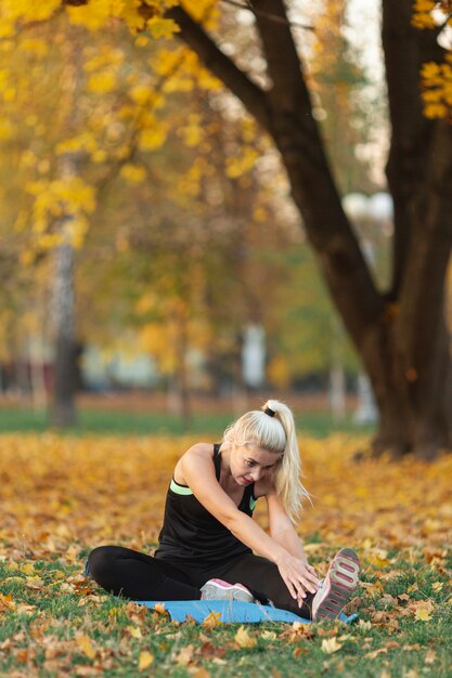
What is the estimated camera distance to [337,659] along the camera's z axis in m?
8.43

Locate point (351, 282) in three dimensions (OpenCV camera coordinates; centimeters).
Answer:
(153, -69, 2470)

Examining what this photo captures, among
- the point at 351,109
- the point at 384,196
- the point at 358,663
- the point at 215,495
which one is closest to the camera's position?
the point at 358,663

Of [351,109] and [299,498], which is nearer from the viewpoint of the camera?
[299,498]

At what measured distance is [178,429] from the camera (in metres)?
46.3

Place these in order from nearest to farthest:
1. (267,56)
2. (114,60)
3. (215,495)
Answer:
(215,495) → (267,56) → (114,60)

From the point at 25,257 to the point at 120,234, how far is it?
8608 mm

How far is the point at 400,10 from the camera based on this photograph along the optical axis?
19.2m

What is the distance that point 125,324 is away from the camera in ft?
173

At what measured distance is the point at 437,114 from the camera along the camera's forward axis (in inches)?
786

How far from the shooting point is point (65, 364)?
4331 centimetres

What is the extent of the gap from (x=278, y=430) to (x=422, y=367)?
15655mm

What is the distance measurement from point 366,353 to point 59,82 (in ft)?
21.9

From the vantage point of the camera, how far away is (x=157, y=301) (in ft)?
153

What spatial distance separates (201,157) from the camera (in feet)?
112

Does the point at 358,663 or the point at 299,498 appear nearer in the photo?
the point at 358,663

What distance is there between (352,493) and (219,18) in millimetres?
12901

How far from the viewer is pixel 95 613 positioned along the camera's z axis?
944 centimetres

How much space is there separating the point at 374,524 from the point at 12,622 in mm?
7941

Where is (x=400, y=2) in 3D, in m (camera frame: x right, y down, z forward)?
(1.62, -3.12, 18.83)

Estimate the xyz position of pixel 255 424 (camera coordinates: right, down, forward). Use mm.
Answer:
(141, 410, 9789)

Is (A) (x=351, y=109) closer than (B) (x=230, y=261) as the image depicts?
Yes

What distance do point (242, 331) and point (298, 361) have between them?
10.7 m
